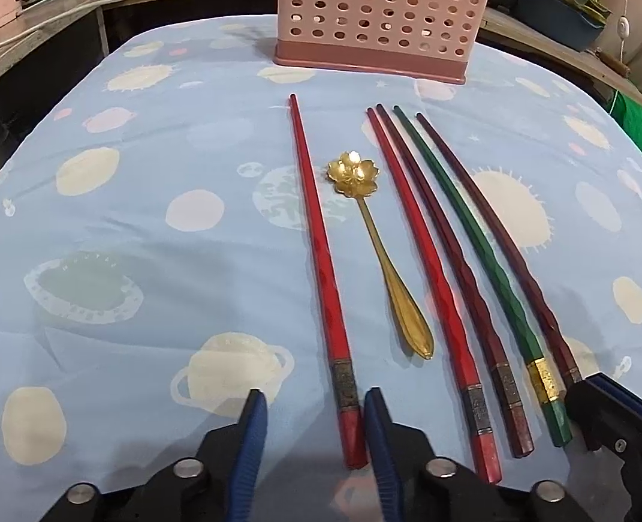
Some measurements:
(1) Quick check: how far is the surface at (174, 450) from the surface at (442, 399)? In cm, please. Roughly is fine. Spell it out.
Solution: Ten centimetres
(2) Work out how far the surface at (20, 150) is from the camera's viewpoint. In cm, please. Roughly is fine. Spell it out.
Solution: Twenty-one centimetres
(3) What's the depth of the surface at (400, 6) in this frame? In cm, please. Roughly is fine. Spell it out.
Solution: Twenty-five centimetres
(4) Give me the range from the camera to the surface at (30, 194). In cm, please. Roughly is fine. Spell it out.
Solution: Eighteen centimetres
